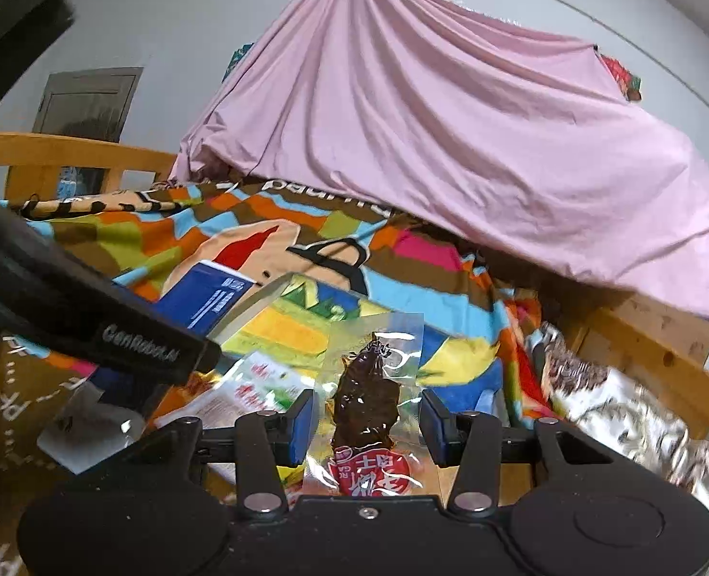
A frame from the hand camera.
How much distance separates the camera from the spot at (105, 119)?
Its depth is about 124.3 centimeters.
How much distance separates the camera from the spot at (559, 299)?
Its depth is about 85.9 centimeters.
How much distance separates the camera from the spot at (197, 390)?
Its depth is about 32.2 centimeters.
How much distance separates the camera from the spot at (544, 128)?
Its depth is about 69.7 centimeters.
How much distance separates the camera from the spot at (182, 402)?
Its depth is about 29.9 centimeters.
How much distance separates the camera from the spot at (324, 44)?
Its depth is about 94.4 centimeters.
